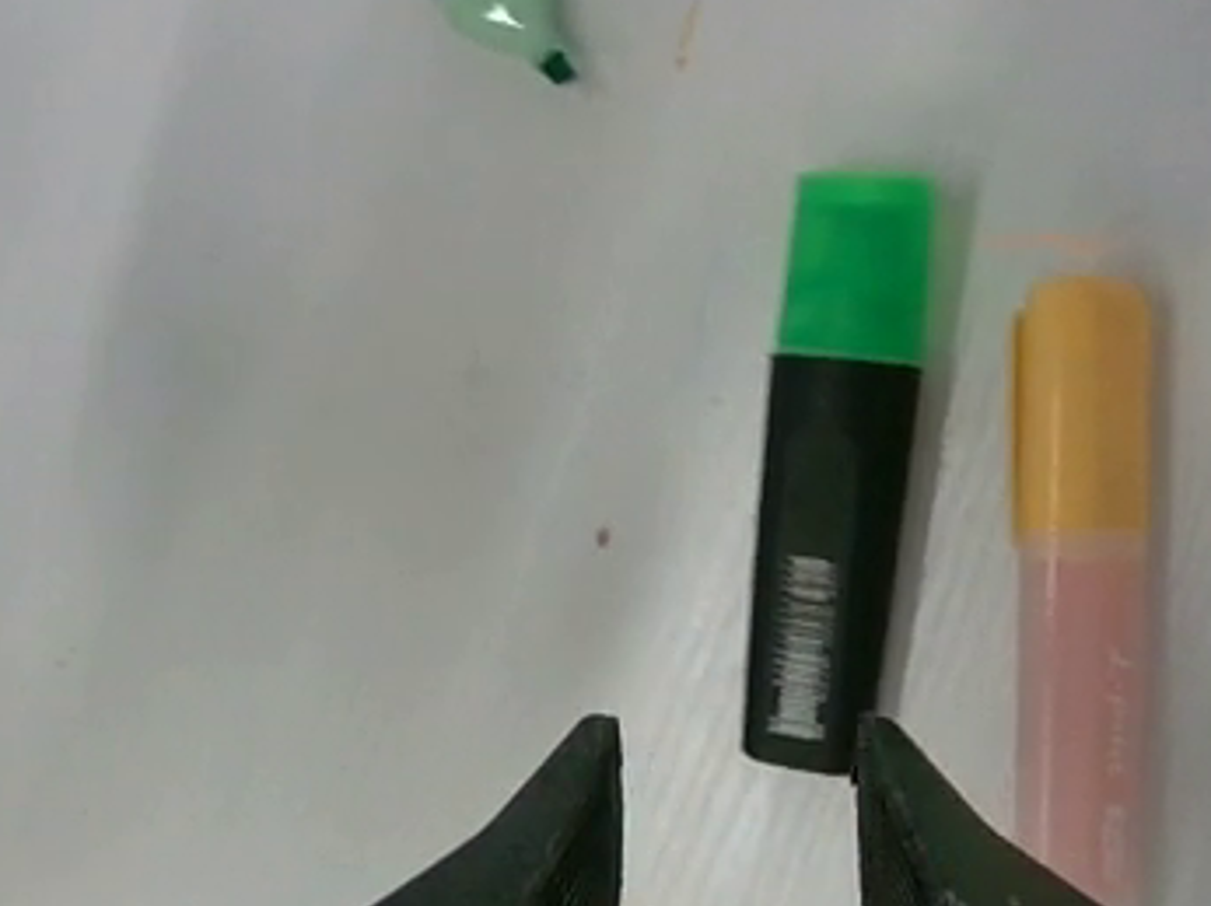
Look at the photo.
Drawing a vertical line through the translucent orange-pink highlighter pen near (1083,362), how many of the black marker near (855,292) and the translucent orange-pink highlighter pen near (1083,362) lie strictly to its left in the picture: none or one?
One
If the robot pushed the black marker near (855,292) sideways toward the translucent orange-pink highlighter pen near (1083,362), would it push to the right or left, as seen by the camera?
Right
